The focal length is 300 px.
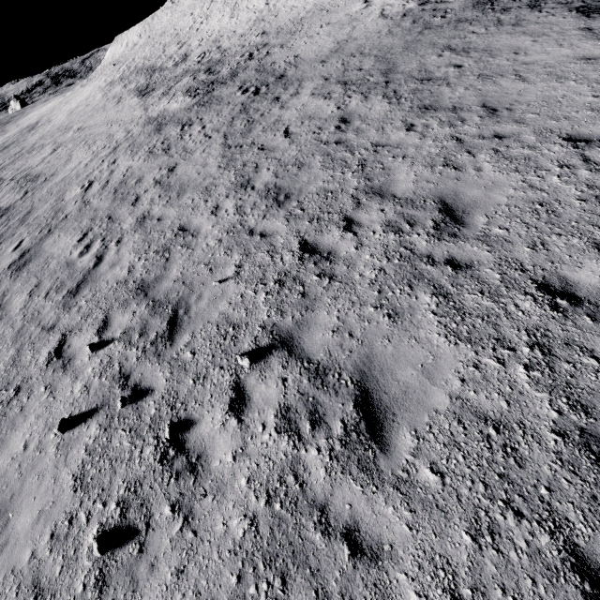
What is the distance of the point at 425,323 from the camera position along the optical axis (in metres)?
4.44

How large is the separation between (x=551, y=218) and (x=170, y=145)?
46.3 feet

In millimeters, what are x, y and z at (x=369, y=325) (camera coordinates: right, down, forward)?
(1090, 402, 4684)

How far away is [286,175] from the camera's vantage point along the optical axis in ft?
27.9

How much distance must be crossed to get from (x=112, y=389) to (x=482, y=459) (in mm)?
5779

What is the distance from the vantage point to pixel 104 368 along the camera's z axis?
5.80 m

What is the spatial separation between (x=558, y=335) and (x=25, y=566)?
748 centimetres

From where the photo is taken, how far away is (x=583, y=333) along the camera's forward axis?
3.75 metres

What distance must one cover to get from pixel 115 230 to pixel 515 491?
11233 mm

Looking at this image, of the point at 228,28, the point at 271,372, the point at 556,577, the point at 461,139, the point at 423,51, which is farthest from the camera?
the point at 228,28

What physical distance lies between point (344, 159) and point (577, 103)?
5281 mm

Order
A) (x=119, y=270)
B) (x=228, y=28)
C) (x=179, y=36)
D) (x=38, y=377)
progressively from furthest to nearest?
(x=179, y=36), (x=228, y=28), (x=119, y=270), (x=38, y=377)

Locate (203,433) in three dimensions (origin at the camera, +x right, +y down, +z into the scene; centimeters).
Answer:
(-140, 194, 436)

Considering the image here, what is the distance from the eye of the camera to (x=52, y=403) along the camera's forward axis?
5.62m

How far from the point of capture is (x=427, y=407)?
12.2ft

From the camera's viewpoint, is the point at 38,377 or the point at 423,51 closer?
the point at 38,377

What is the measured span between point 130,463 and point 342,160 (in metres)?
8.07

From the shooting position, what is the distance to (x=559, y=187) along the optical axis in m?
5.36

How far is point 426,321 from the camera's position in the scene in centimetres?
446

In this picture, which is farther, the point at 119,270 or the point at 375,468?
the point at 119,270

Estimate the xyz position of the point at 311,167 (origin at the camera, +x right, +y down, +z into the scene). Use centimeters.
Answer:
(33, -371, 839)

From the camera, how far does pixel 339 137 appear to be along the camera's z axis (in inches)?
356

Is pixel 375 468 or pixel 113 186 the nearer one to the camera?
pixel 375 468
